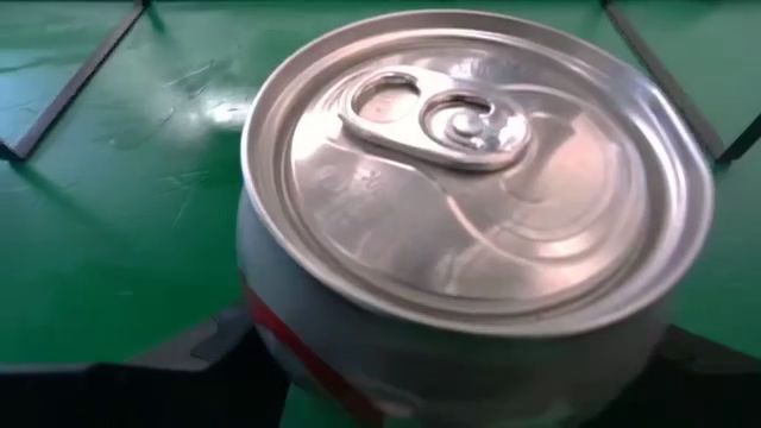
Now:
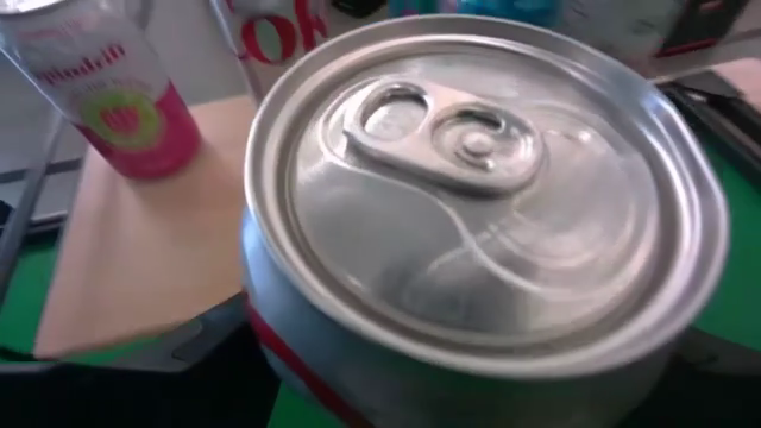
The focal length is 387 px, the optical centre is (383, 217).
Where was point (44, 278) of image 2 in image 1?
out of view
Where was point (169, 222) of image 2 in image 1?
out of view
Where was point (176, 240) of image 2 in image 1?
out of view
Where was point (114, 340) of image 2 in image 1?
out of view
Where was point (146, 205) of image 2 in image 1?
out of view
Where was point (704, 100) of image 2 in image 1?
out of view
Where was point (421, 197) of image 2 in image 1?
moved
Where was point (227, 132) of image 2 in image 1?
out of view
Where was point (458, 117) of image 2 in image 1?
moved
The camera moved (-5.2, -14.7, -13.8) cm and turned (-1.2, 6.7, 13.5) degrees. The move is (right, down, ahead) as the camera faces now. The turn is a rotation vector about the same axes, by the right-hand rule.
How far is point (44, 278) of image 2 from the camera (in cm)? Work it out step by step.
In image 1: out of view, so can't triangulate
Depth by eye ~ 41.5 cm
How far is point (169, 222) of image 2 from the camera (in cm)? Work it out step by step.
In image 1: out of view, so can't triangulate
Depth by eye ~ 26.1 cm
